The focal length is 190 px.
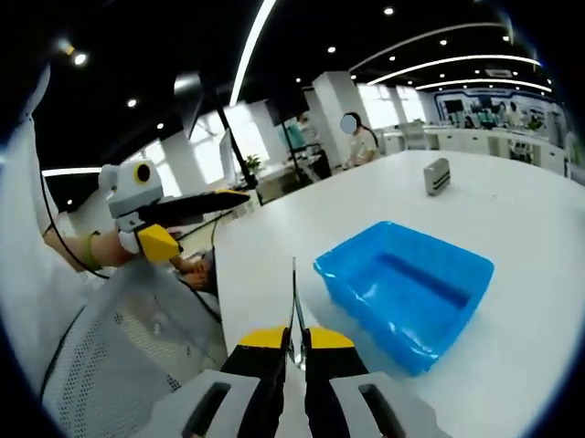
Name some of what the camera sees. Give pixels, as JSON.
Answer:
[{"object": "mesh chair", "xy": [119, 356]}, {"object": "tweezers", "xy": [295, 297]}]

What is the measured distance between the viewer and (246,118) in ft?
12.001

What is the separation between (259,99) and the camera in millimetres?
3618

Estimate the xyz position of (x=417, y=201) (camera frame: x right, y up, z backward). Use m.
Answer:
(0.277, 0.076, -0.368)

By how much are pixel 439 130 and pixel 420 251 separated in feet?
9.150

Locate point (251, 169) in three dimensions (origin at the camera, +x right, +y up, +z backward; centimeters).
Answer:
(-71.7, 110.4, -305.3)

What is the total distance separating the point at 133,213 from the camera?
16.4 cm

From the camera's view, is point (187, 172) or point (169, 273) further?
point (187, 172)

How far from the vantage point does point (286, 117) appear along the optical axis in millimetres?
1630

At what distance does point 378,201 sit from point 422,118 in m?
7.213

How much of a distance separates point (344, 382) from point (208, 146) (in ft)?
14.377

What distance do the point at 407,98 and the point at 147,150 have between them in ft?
24.750

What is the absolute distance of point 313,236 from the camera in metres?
0.389

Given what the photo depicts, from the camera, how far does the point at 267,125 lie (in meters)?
3.878

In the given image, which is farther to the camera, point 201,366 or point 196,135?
point 196,135

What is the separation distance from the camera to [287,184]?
2845 millimetres

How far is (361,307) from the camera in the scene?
0.153m

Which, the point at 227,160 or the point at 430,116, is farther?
the point at 430,116
